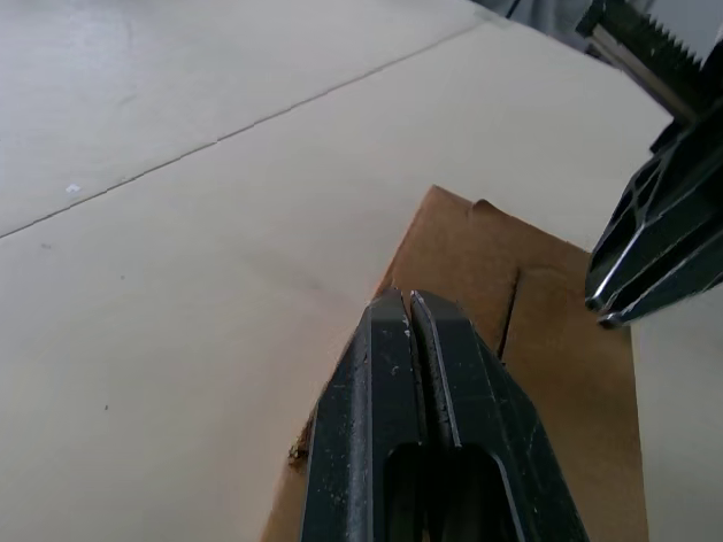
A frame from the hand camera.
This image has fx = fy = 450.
**How far from the camera would you say the surface at [608, 44] is?
1. 0.07m 2. 0.03m 3. 0.04m 4. 0.12m**
4

**Would you say the surface at [168, 180] is behind the surface at [561, 300], depth-wise, from the camera's view?
1. Yes 2. No**
1

**Quick one: depth of the surface at [384, 394]?
1. 0.29m 2. 0.13m 3. 0.06m 4. 0.03m**
3

**Find which of the surface at [316, 420] and the surface at [687, 93] lies farther from the camera.
1. the surface at [316, 420] 2. the surface at [687, 93]**
2

**Give me the range from the camera to the surface at [464, 276].
1. 0.24m 2. 0.12m**
2

**The surface at [464, 276] to the surface at [608, 44], how far?
1. 0.18m 2. 0.12m 3. 0.08m**
3

